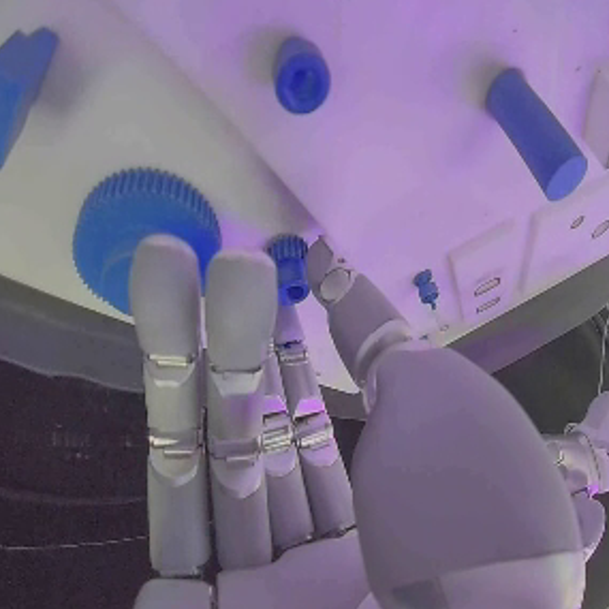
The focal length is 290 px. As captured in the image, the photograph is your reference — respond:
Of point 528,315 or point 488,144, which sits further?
point 528,315

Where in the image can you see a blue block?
(13, 90)

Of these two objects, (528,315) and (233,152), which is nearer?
(233,152)

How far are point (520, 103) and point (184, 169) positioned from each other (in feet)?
0.375

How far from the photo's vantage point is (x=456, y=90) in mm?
81

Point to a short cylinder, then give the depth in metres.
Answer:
(537, 131), 0.064 metres

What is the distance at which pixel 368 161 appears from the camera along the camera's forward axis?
0.101m

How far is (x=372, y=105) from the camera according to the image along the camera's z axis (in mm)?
84

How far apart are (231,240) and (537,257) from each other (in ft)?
0.745

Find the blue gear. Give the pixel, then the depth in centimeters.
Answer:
(137,227), 9.4 centimeters

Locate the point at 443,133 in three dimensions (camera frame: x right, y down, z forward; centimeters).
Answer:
(4.9, -5.3, 9.4)

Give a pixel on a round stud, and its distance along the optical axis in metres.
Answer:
(300,73), 0.062 metres

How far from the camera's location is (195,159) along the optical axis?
9.8 cm

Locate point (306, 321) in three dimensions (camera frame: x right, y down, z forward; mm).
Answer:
(1, 9, 196)

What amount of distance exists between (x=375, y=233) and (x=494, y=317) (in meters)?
0.236

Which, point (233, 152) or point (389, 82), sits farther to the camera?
point (233, 152)

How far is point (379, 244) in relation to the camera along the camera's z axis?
152 mm

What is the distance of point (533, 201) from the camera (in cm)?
14.2

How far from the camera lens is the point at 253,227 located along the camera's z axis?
13.0 cm

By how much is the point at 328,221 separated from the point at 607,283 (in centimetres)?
50.5

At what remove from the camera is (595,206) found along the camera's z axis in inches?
5.56
